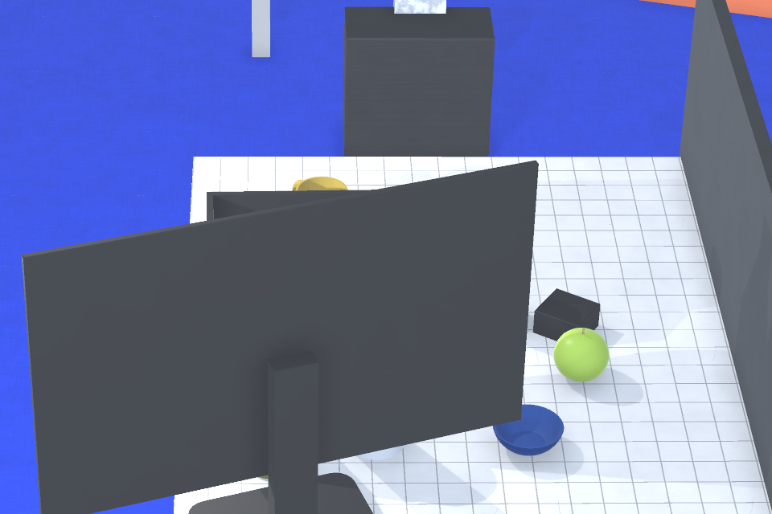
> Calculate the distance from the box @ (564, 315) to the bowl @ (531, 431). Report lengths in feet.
0.7
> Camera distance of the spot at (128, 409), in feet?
9.3
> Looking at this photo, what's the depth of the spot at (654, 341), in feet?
11.1
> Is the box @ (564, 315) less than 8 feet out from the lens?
No
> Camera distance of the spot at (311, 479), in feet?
9.7
